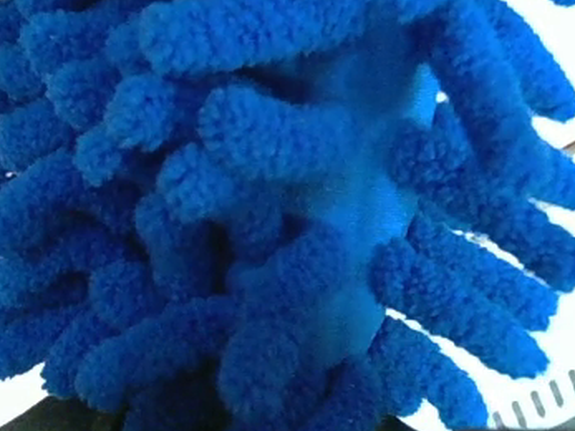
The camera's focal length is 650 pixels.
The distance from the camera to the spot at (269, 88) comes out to 7.6 centimeters.
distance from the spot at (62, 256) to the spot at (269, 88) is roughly 3.7 centimeters
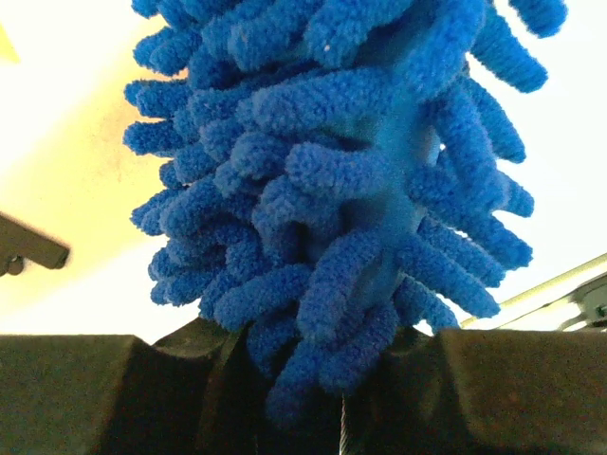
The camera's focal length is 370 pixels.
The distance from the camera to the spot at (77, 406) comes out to 3.0 centimeters.
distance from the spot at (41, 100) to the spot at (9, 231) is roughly 10.9 centimeters
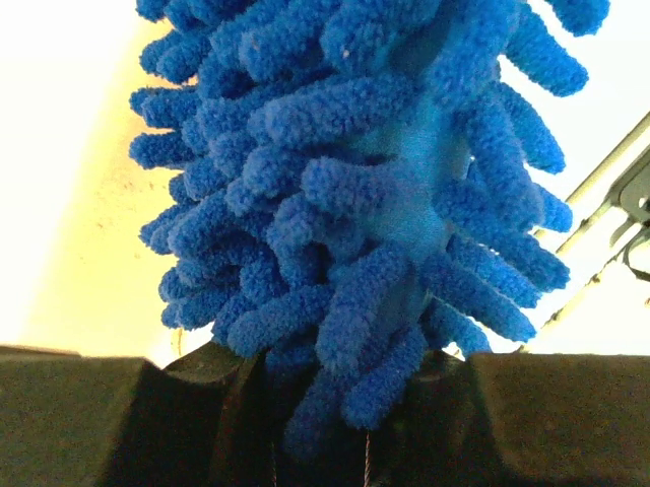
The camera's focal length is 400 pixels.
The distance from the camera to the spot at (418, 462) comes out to 6.1 centimeters.
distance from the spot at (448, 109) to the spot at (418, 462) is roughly 5.8 centimeters
